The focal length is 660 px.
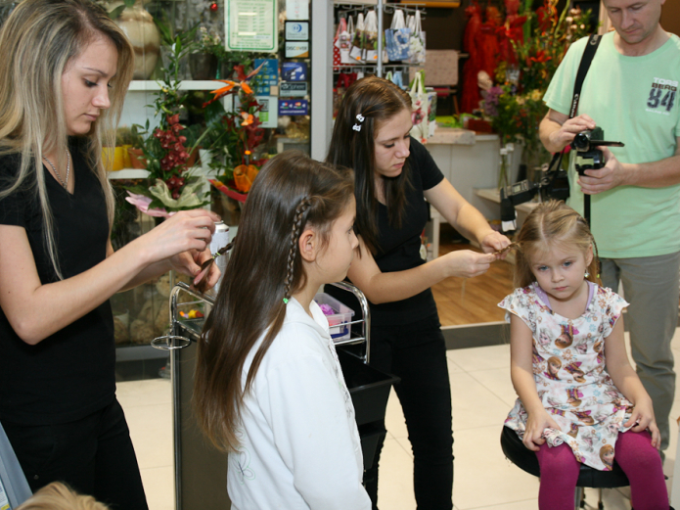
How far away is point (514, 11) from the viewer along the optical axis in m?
6.52

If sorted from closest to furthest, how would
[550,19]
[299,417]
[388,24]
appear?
1. [299,417]
2. [388,24]
3. [550,19]

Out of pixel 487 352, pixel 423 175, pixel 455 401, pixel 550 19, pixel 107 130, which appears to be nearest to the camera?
pixel 107 130

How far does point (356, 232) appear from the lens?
189 centimetres

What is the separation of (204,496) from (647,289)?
5.51 feet

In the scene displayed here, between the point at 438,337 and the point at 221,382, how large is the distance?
3.04ft

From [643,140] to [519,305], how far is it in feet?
2.76

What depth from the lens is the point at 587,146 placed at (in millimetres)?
2245

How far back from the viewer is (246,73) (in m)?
3.45

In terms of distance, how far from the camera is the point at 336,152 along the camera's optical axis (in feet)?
6.30

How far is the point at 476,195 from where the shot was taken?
651 centimetres

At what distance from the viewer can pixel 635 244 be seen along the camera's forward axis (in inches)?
92.9

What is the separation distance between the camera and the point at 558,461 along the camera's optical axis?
173cm

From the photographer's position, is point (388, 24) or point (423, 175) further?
point (388, 24)

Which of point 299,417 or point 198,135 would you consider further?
point 198,135

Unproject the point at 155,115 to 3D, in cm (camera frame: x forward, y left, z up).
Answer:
(343, 97, 73)

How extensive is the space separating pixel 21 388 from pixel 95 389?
14 cm

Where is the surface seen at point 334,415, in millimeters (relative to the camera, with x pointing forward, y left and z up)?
(1131, 10, -276)

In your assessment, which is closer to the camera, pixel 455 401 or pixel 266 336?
pixel 266 336

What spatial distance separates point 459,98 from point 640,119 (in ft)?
18.6

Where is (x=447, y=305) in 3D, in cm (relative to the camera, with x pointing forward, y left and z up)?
(483, -79, -37)

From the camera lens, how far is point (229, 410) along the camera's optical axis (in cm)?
122

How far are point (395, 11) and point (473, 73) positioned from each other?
3468 millimetres
